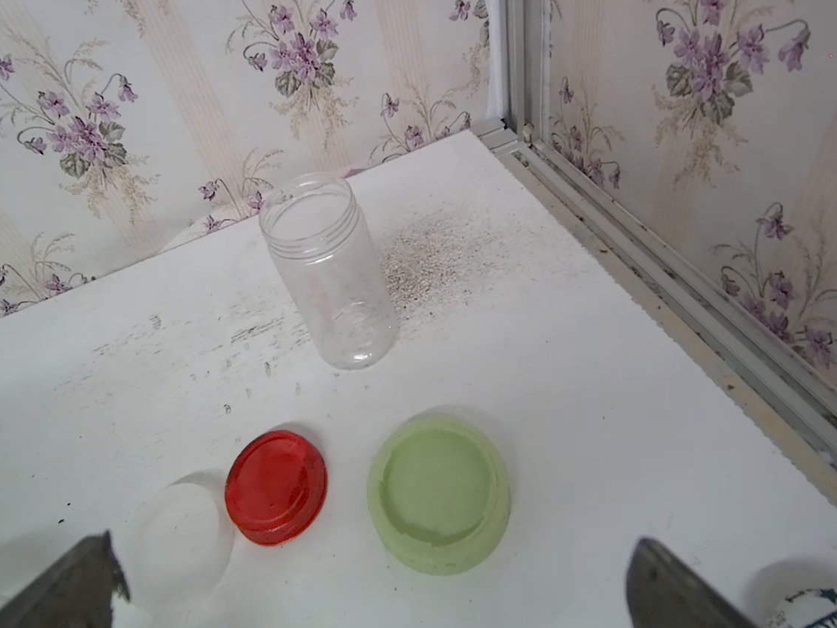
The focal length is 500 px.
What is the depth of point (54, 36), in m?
0.438
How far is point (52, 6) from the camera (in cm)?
42.6
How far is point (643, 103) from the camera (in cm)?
41.8
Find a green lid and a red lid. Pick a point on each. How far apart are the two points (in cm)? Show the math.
Green lid: at (437, 490), depth ≈ 28.8 cm
Red lid: at (279, 468), depth ≈ 31.3 cm
Offset in the image plane ≈ 9.6 cm
Depth offset = 31.3 - 28.8 = 2.5 cm
Distance = sqrt(offset in the image plane^2 + depth offset^2) = sqrt(9.6^2 + 2.5^2) = 9.9 cm
